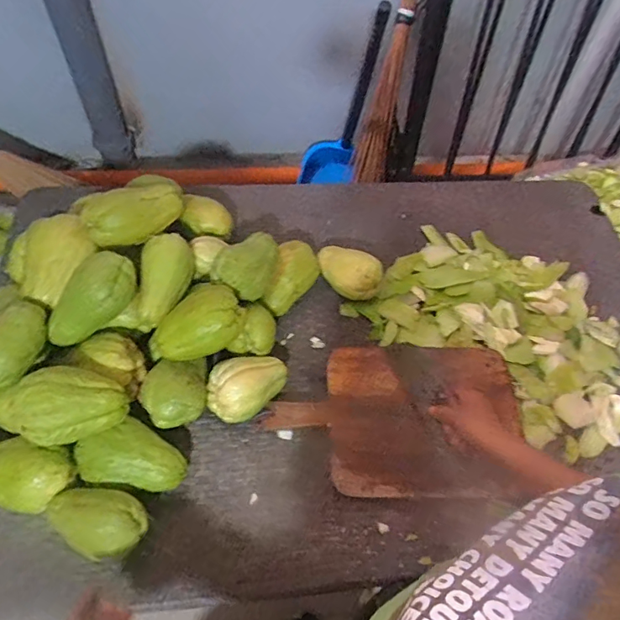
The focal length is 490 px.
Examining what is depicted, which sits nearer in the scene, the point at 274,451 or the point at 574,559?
the point at 574,559

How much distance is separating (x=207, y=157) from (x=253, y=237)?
35.23 inches

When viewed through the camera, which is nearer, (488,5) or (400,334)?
(400,334)

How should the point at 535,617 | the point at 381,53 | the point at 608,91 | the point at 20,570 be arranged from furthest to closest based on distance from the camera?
the point at 608,91 → the point at 381,53 → the point at 20,570 → the point at 535,617

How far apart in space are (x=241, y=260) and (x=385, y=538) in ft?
1.45

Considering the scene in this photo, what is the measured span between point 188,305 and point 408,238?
18.88 inches

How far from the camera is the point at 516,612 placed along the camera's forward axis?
0.26 metres

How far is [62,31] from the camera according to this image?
1134 mm

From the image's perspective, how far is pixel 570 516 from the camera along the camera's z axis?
30.4 centimetres

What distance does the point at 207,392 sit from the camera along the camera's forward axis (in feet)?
2.34

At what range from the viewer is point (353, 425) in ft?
2.41

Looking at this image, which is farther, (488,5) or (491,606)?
(488,5)

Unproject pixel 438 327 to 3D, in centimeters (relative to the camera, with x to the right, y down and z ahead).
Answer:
(21.8, 2.9, 83.1)

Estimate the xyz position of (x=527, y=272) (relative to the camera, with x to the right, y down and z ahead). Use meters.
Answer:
(0.391, -0.067, 0.881)

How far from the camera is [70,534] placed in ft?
1.91

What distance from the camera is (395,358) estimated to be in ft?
2.57

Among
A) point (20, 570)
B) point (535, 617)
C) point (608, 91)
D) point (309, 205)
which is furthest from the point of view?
point (608, 91)

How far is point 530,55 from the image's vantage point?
1.26 meters

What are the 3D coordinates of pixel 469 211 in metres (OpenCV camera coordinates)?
(0.352, -0.219, 1.083)

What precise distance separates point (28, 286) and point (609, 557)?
71.9 centimetres

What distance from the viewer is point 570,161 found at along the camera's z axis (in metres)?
1.46

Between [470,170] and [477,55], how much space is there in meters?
0.43

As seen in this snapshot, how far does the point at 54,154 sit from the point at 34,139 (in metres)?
0.06
